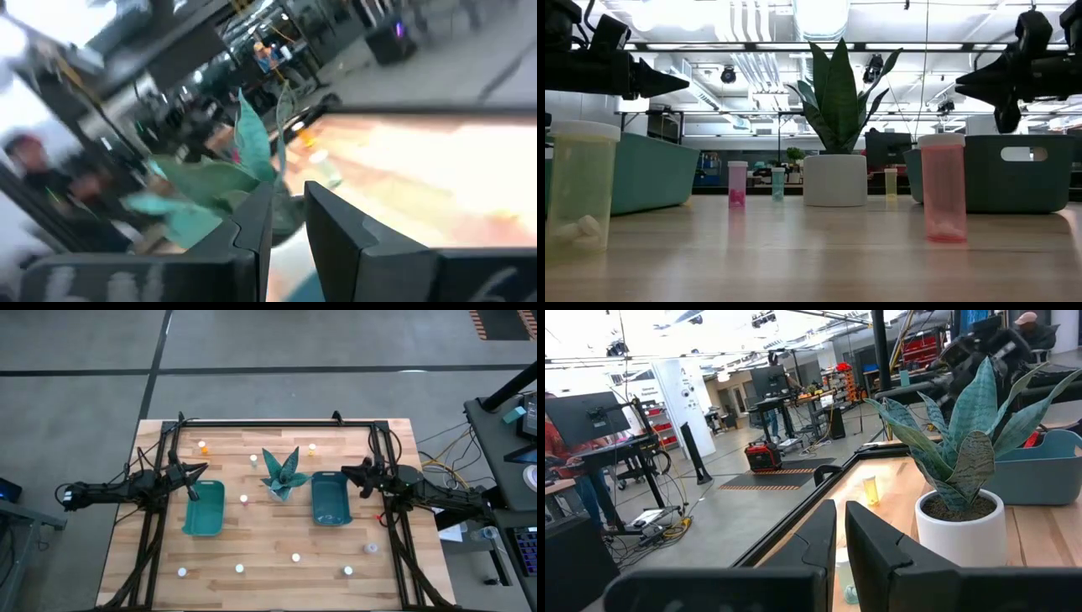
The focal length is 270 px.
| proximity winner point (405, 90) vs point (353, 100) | Point (405, 90). |
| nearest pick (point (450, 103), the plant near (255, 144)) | The plant near (255, 144). |
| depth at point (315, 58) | 5.0 m. |
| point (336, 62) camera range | 5.0 m. |
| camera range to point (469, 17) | 2.7 m. |
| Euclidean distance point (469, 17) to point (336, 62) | 2.5 m. |
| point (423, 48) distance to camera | 3.1 m. |
